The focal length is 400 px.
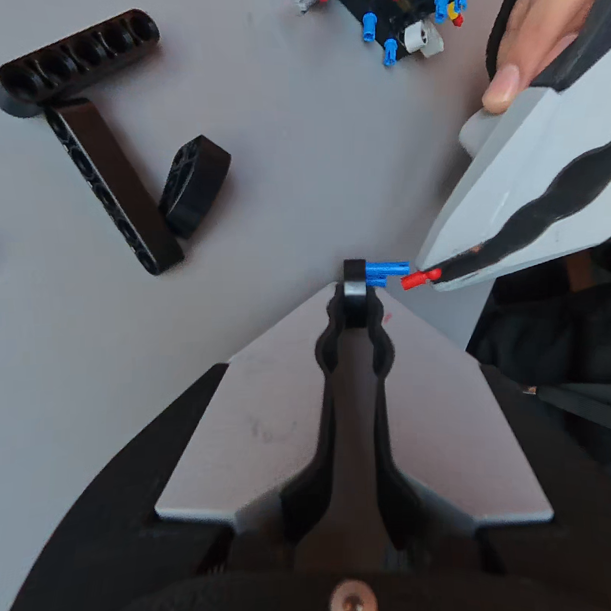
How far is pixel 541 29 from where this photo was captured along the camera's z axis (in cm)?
13.3

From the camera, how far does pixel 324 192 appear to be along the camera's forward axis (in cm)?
15.4

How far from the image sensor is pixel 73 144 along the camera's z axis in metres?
0.096

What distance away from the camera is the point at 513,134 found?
115 millimetres

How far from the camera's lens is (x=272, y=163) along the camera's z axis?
13.8cm

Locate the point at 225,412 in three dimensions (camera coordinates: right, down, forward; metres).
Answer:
(-0.015, 0.022, 0.084)

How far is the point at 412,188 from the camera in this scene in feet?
0.649

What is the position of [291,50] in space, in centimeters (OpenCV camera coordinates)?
(-0.3, -8.8, 14.6)

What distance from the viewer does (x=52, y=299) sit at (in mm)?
95

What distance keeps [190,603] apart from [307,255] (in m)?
0.112

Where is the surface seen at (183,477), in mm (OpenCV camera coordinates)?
(-20, 30, 72)

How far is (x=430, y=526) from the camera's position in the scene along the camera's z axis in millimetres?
64

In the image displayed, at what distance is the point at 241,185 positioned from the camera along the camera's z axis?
0.424ft
